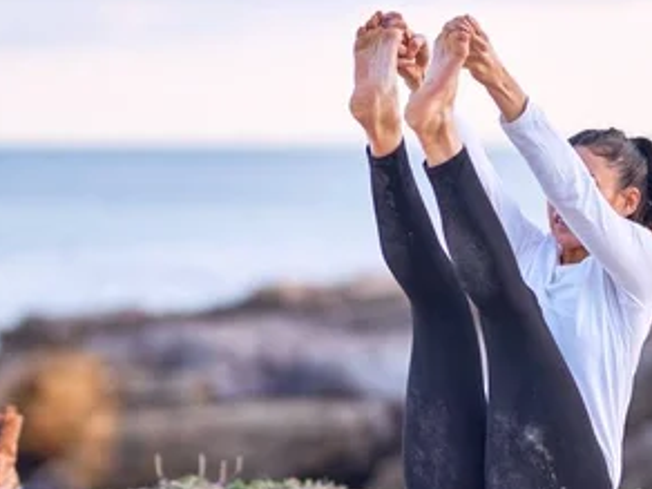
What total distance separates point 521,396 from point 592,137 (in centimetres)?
118

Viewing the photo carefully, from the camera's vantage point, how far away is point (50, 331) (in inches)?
1060

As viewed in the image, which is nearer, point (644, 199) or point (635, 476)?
point (644, 199)

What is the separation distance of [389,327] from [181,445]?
472cm

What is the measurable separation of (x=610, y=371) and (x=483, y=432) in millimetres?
545

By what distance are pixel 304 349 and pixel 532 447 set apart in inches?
623

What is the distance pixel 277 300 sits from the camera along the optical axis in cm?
2661

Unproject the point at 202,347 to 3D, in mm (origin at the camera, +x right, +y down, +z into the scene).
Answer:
(-1581, 1311, 23657)

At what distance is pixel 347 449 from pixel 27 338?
859cm

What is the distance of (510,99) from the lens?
6761 mm

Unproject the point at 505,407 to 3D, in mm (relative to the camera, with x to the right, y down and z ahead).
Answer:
(670, 607, 6878)

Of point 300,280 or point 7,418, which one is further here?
point 300,280

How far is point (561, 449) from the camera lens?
6.86 m

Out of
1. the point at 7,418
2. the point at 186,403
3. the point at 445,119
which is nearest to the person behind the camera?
the point at 445,119

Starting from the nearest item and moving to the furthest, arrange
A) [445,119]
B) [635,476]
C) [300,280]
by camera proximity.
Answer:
[445,119] → [635,476] → [300,280]

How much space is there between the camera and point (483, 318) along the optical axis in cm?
686

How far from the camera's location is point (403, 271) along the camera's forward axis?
7.01 meters

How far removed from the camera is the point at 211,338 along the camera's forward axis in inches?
942

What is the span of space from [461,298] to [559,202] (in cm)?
64

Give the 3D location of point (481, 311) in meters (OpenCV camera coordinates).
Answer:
(0.57, 0.25, 6.82)

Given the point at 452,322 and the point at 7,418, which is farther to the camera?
the point at 7,418

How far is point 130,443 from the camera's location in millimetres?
20525

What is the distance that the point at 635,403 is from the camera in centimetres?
1997
